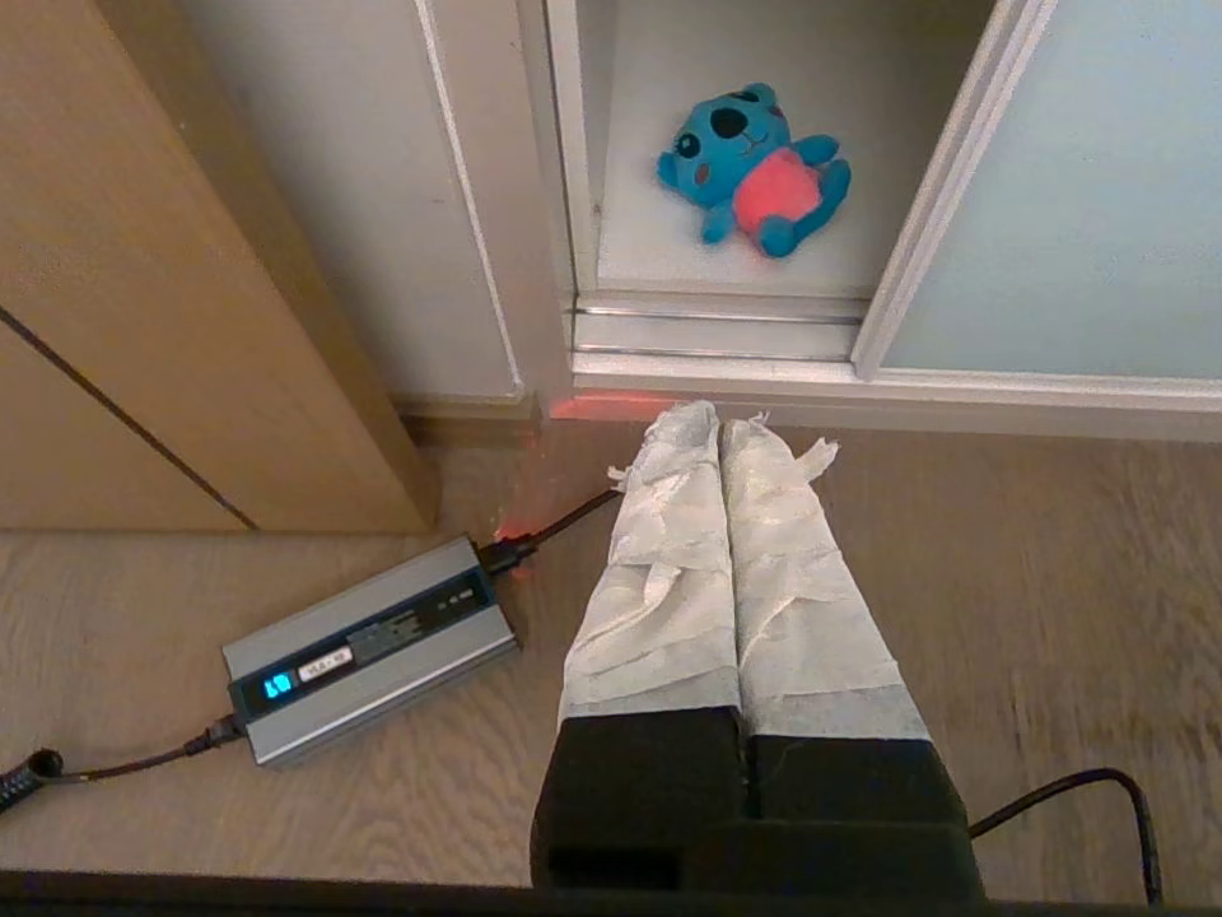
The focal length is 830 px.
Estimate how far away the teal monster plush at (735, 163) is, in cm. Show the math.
Physical size ~ 16.0 cm
Opposite edges: (686, 123), (815, 228)
Apparent size = sqrt((815 - 686)**2 + (228 - 123)**2) = 166 px
Depth = focal length * physical size / apparent size = 830 * 16.0 / 166 = 80.0 cm
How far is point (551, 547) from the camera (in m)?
0.77
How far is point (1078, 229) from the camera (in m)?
0.59
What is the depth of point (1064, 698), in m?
0.71
